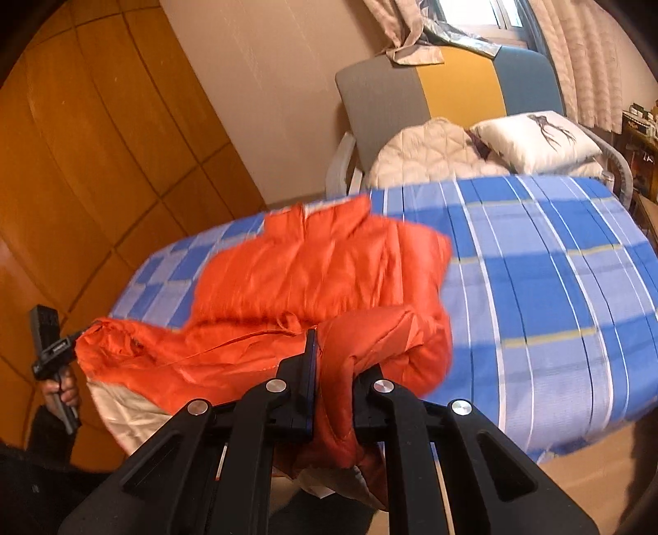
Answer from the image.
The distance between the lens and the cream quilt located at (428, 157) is 841 millimeters.
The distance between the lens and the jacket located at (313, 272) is 354 millimeters.
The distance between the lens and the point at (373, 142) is 1040 millimeters.
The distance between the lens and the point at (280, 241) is 463 millimeters.
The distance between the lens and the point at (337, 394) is 79 millimeters.
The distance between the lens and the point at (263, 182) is 1793 millimeters.
